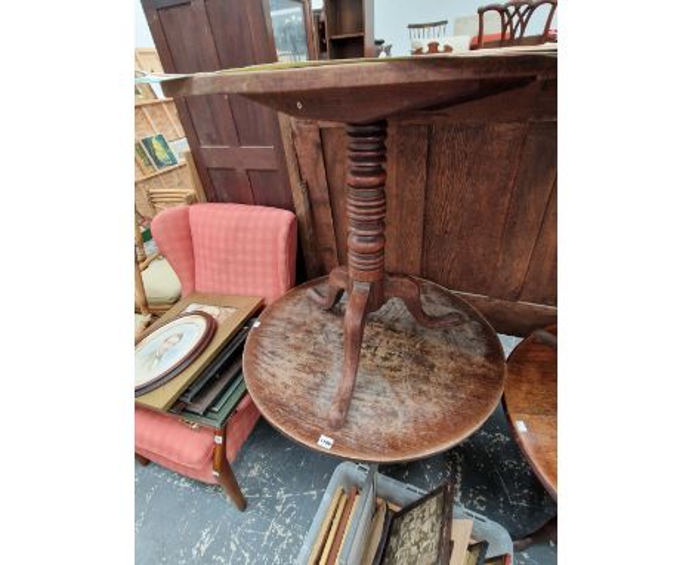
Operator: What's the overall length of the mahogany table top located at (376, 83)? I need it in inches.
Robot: 26.1 in.
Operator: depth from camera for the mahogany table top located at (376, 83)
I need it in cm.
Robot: 67.0 cm.
